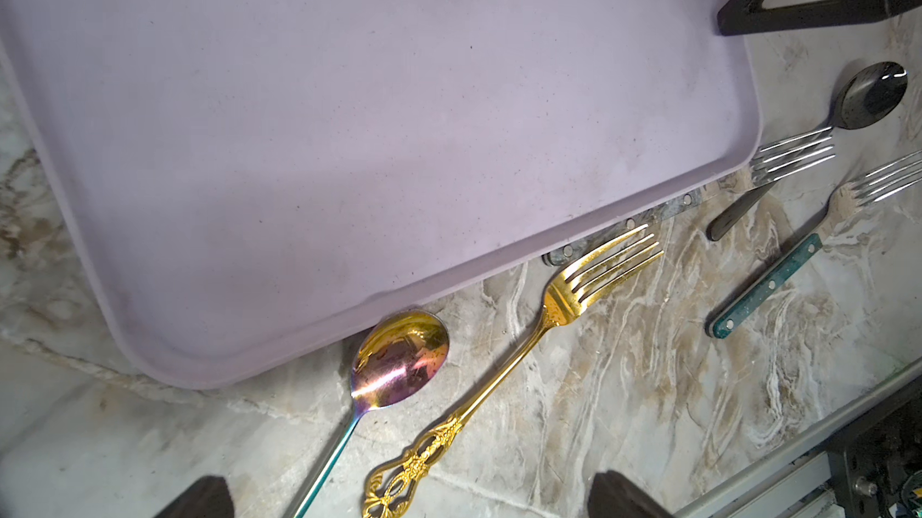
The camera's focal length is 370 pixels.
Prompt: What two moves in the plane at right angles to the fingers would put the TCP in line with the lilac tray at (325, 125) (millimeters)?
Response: 41 millimeters left; 71 millimeters up.

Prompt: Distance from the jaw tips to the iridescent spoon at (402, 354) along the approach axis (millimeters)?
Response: 73 millimeters.

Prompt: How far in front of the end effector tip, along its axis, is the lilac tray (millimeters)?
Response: 121 millimeters.

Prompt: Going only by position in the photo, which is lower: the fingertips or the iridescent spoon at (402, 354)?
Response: The fingertips.

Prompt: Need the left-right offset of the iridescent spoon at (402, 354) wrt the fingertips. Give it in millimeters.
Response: 5 millimeters left.

